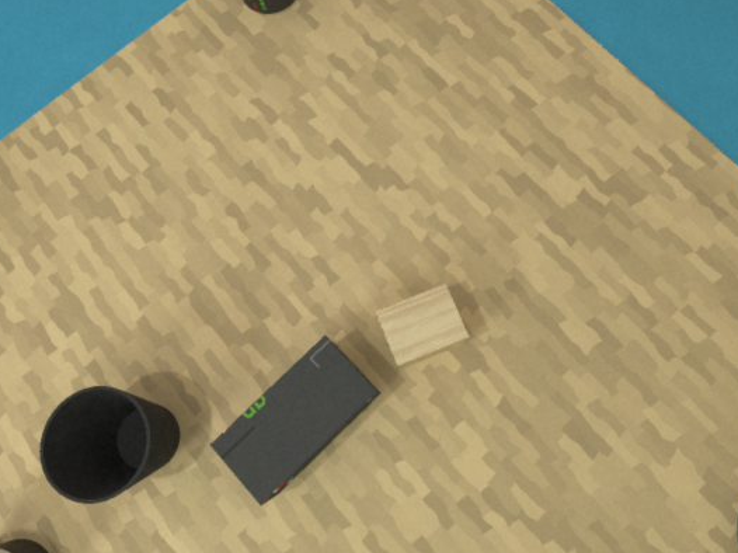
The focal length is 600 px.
[request] Find the depth of the block located at x=423, y=326. Round it.
[reply] 0.52 m
[request] How far away does the cup located at x=105, y=444 sit from the point where this was shot? Round it.
[reply] 0.56 m
[request] If you measured straight from pixel x=251, y=367 to pixel x=425, y=207 with a ruler, what would you get? Round it.
[reply] 0.24 m
[request] From the camera, how far is pixel x=42, y=347? Round it.
[reply] 0.60 m
[request] the camera and the box located at x=295, y=420 less than 0.7 m apart? Answer yes or no.
[reply] yes
[request] Depth of pixel x=467, y=215 from the viewer? Round it.
[reply] 0.61 m
[request] Estimate how far from the lens pixel x=69, y=487 is. Round it.
[reply] 0.48 m
